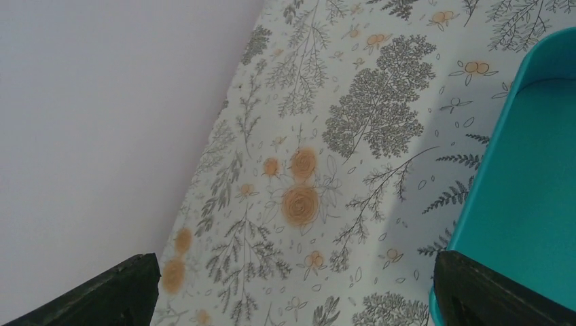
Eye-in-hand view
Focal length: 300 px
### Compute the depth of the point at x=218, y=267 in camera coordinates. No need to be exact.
12 in

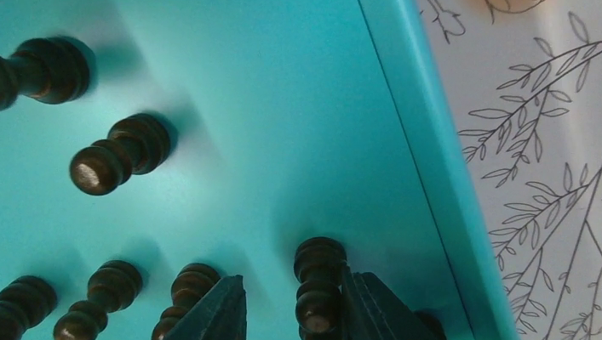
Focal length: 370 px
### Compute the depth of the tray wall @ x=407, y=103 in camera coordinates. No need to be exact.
4 in

